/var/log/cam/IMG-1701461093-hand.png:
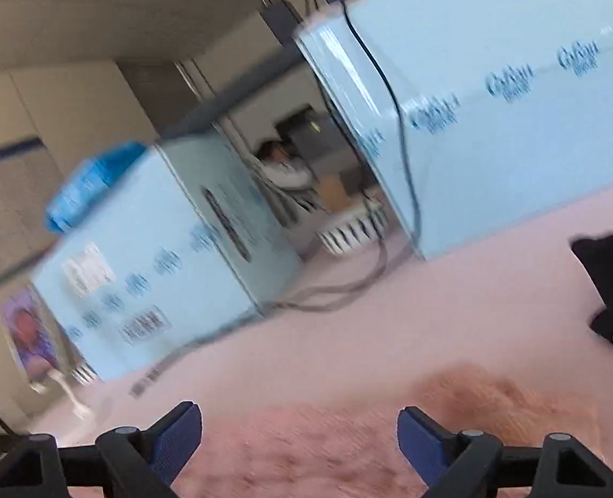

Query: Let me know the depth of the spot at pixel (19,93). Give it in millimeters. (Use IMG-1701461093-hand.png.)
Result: approximately 2089 millimeters
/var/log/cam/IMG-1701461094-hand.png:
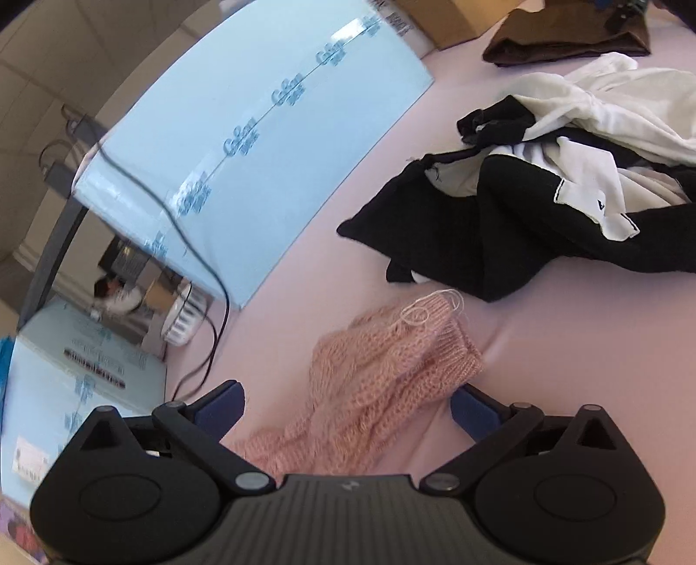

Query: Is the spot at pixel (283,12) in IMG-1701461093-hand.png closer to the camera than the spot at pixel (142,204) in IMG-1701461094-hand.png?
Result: no
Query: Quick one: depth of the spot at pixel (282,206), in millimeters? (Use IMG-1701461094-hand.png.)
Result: approximately 389 millimeters
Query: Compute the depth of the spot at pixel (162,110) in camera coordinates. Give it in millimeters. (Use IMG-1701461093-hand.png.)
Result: approximately 3434 millimeters
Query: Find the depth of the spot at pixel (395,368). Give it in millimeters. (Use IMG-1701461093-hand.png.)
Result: approximately 272 millimeters
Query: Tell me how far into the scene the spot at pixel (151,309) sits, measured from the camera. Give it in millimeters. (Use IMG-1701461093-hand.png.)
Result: approximately 620 millimeters
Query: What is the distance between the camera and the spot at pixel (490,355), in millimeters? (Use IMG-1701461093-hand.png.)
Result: approximately 226 millimeters
